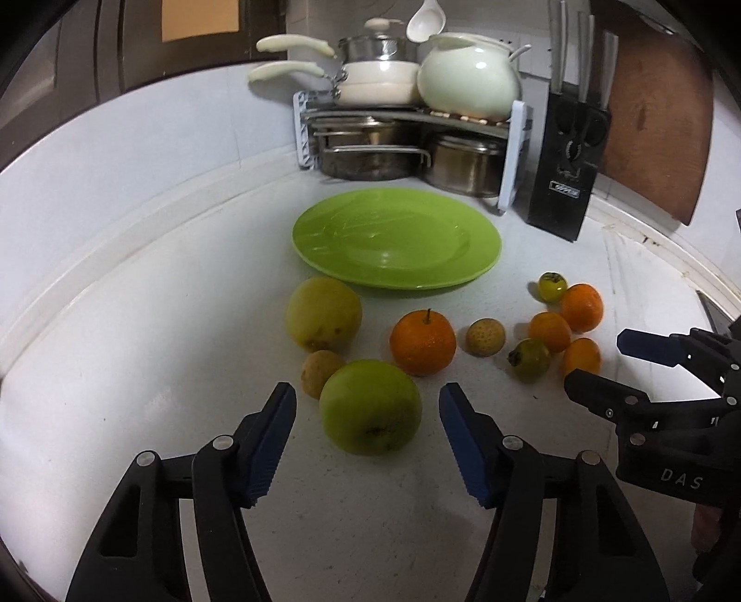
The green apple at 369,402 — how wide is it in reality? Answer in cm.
Around 4.6 cm.
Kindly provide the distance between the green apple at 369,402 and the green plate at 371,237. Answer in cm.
Around 21.4 cm.
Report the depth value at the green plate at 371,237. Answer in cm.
Around 29.5 cm.
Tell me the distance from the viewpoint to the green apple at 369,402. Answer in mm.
Around 118 mm.
